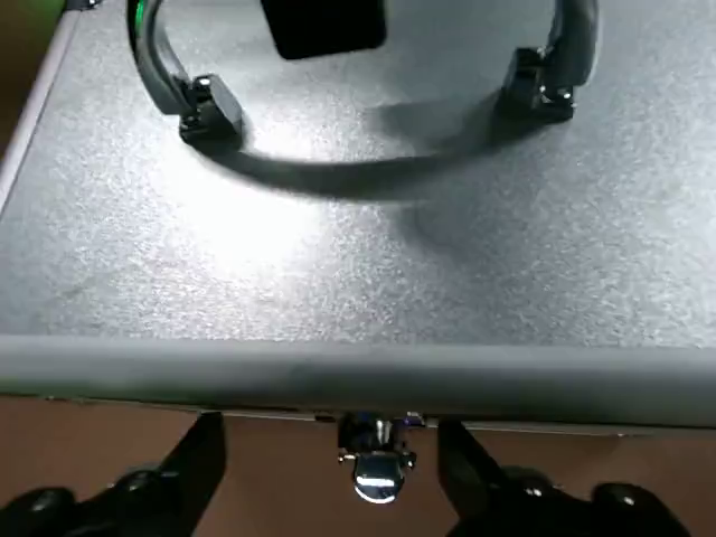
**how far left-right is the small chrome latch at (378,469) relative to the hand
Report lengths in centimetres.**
Right 1.5 cm.

